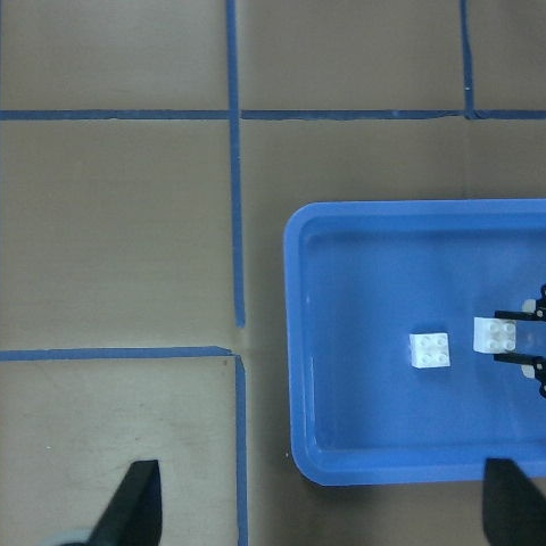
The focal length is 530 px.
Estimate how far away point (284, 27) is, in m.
0.549
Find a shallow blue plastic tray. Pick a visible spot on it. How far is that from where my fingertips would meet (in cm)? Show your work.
Where the fingertips would meet: at (324, 464), depth ≈ 16.0 cm
Shallow blue plastic tray: at (380, 272), depth ≈ 53.5 cm
Ahead = object depth − fingertip depth = 53.5 − 16.0 = 37.5 cm
Right of the fingertips ≈ 8.6 cm
Down from the fingertips ≈ -6.0 cm
Straight-line distance = √(ahead² + right² + down²) = √(37.5² + 8.6² + (-6.0)²) = 38.9 cm
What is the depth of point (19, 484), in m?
0.506
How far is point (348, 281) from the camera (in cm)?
53.3
